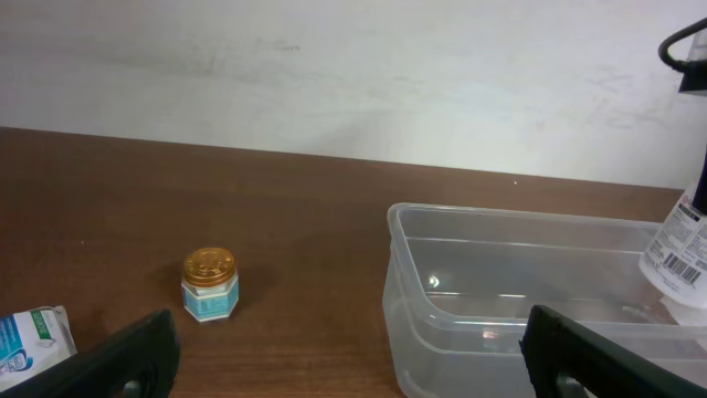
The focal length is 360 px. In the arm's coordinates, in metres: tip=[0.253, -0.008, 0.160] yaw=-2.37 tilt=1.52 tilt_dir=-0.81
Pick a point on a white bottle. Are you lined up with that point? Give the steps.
White bottle: pixel (674, 259)
Going straight down, the gripper lands: below the image
Error right in the image ≈ 0.297 m
Error up in the image ≈ 0.181 m
Image right, in the arm's axes = (cos(yaw), sin(yaw)) = (cos(-2.37), sin(-2.37)) = (-0.717, -0.697)
Image up, in the arm's axes = (-sin(yaw), cos(yaw)) = (0.697, -0.717)
Move = error right · image right + error up · image up = 0.297 · (-0.717, -0.697) + 0.181 · (0.697, -0.717) = (-0.087, -0.337) m
Goal = tip + move = (0.253, -0.008) + (-0.087, -0.337) = (0.166, -0.345) m
Length of the move = √((-0.087)² + (-0.337)²) = 0.348 m
Lined up (within 0.02 m)? 0.348 ≥ 0.02, so no
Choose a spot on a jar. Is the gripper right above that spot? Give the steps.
Jar: pixel (210, 276)
Going straight down, the gripper lands: below the image
Error right in the image ≈ -0.094 m
Error up in the image ≈ 0.144 m
Image right, in the arm's axes = (cos(yaw), sin(yaw)) = (cos(-2.37), sin(-2.37)) = (-0.717, -0.697)
Image up, in the arm's axes = (-sin(yaw), cos(yaw)) = (0.697, -0.717)
Move = error right · image right + error up · image up = -0.094 · (-0.717, -0.697) + 0.144 · (0.697, -0.717) = (0.168, -0.038) m
Goal = tip + move = (0.253, -0.008) + (0.168, -0.038) = (0.421, -0.046) m
Length of the move = √(0.168² + (-0.038)²) = 0.172 m
Lined up (within 0.02 m)? 0.172 ≥ 0.02, so no
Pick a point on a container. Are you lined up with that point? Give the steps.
Container: pixel (484, 263)
Going straight down, the gripper lands: below the image
Error right in the image ≈ 0.147 m
Error up in the image ≈ 0.209 m
Image right, in the arm's axes = (cos(yaw), sin(yaw)) = (cos(-2.37), sin(-2.37)) = (-0.717, -0.697)
Image up, in the arm's axes = (-sin(yaw), cos(yaw)) = (0.697, -0.717)
Move = error right · image right + error up · image up = 0.147 · (-0.717, -0.697) + 0.209 · (0.697, -0.717) = (0.040, -0.252) m
Goal = tip + move = (0.253, -0.008) + (0.040, -0.252) = (0.293, -0.260) m
Length of the move = √(0.040² + (-0.252)²) = 0.255 m
Lined up (within 0.02 m)? 0.255 ≥ 0.02, so no
